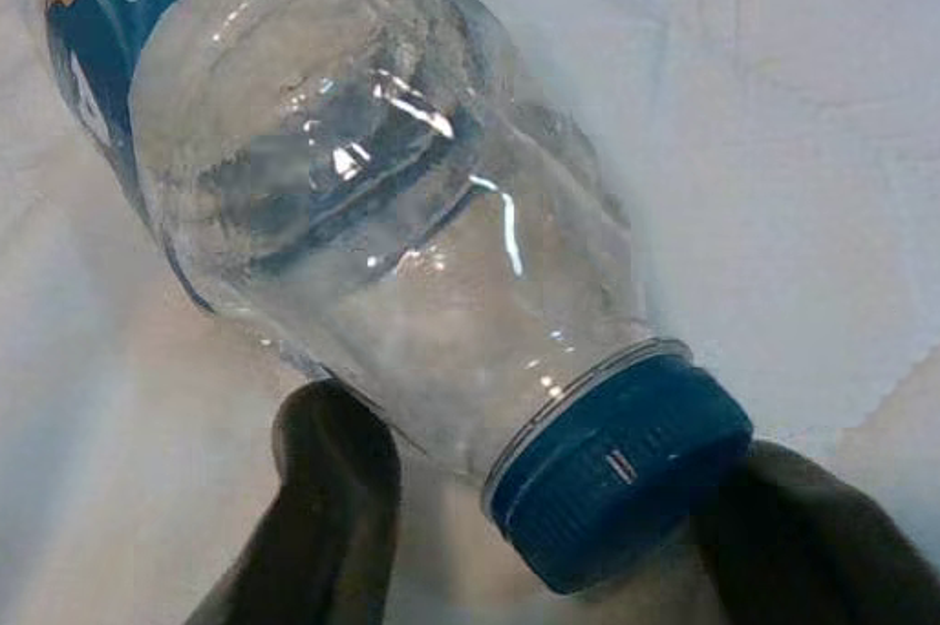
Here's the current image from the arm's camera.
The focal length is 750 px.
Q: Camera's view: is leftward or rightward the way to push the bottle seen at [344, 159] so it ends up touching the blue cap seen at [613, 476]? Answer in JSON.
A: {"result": "rightward"}
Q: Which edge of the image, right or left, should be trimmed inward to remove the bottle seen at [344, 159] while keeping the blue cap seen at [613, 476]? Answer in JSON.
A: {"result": "left"}
